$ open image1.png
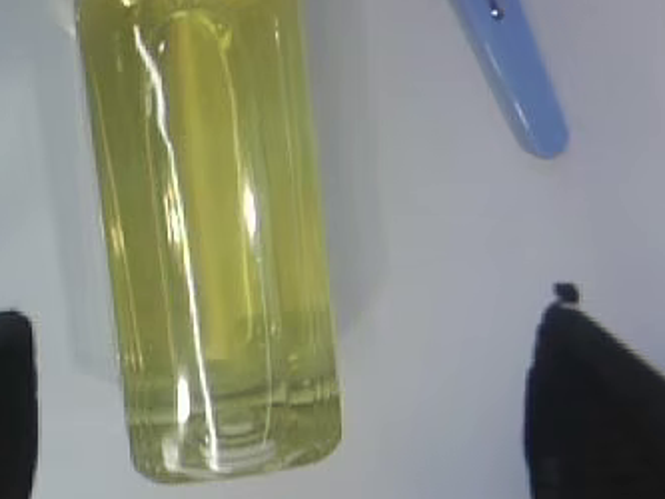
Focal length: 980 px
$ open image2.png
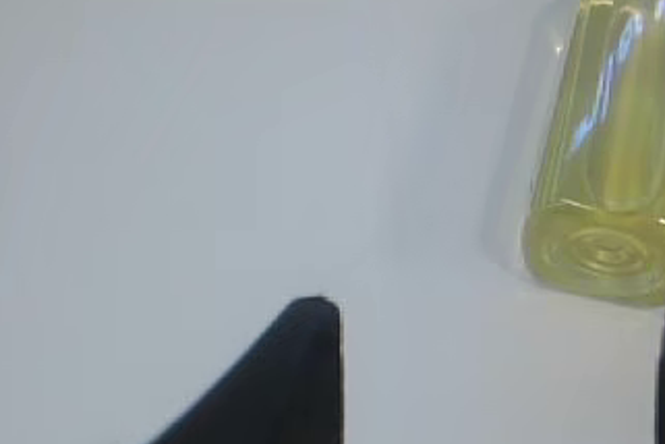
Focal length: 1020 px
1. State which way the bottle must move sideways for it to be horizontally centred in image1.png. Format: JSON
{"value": "right"}
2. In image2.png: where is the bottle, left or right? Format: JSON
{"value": "right"}
